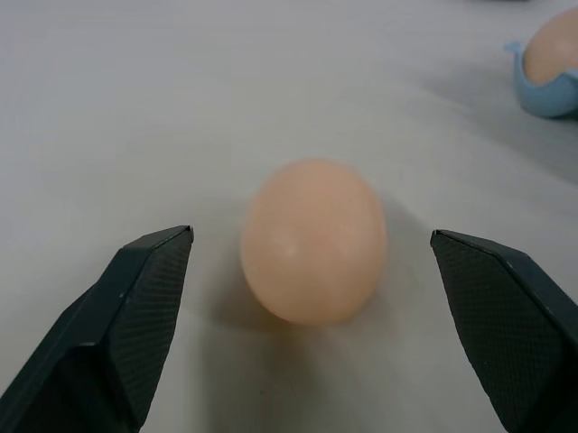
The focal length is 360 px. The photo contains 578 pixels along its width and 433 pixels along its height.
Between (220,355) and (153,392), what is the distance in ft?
0.125

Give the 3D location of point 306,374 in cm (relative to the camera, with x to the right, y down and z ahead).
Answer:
(0.6, 4.8, 10.7)

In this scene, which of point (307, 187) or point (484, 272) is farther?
point (307, 187)

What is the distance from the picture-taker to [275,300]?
110 millimetres

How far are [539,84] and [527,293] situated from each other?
178 mm

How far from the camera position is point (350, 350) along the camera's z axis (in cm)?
10.9

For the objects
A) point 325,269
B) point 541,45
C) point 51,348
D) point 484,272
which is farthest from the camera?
point 541,45

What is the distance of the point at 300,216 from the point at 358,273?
24 mm

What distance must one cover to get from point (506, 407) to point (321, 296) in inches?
2.03

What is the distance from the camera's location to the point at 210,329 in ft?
0.372

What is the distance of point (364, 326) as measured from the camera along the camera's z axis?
0.113 m

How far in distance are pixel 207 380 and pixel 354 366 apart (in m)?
0.044

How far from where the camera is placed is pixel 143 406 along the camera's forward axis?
6.8 centimetres

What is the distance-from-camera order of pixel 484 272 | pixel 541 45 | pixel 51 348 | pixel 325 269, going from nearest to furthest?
pixel 51 348, pixel 484 272, pixel 325 269, pixel 541 45

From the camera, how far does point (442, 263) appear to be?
9.8 centimetres

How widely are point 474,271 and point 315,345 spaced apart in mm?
54

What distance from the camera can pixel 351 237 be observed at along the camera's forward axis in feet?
0.356

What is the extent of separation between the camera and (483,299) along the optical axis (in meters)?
0.077

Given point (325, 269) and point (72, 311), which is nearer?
point (72, 311)

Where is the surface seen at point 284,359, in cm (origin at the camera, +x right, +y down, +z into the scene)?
(-0.1, 4.4, 10.9)

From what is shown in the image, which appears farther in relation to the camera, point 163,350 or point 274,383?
point 274,383

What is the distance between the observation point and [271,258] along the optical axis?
0.110 m

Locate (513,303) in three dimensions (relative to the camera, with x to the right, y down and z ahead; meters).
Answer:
(0.043, 0.017, 0.067)
